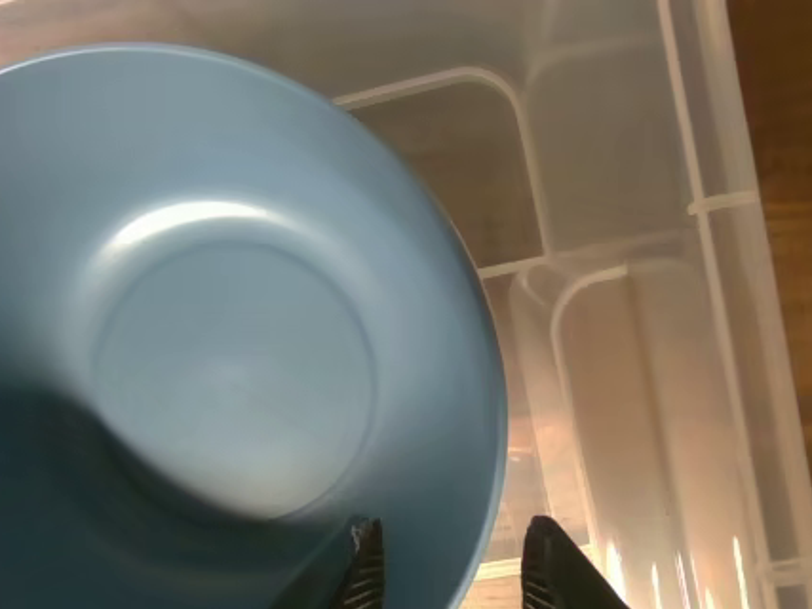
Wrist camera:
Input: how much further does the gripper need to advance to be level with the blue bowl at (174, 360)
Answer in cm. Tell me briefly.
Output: Close to 10.5 centimetres.
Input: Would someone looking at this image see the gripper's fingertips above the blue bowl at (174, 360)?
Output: No.
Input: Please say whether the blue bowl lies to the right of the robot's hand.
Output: no
